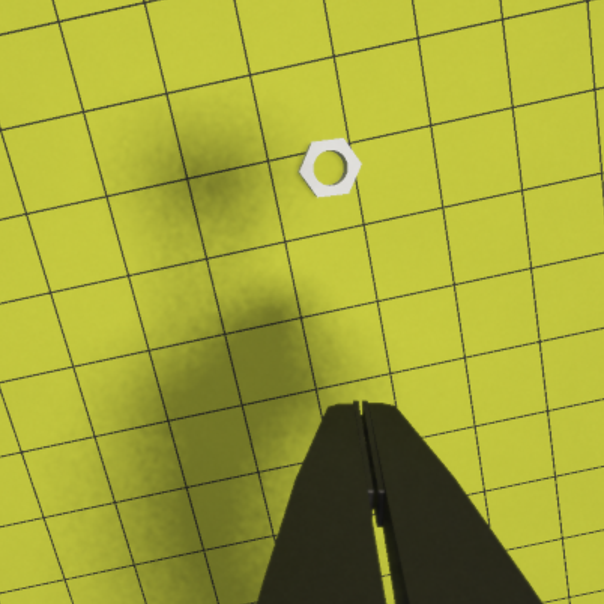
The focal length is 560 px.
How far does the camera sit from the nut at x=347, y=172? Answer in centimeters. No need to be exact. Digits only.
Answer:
20
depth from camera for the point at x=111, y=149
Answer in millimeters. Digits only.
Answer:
202
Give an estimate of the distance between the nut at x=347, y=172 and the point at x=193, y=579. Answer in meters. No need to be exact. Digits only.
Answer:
0.18
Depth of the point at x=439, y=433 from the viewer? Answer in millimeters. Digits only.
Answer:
238
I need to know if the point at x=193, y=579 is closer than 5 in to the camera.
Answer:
no
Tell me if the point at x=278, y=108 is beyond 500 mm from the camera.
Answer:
no
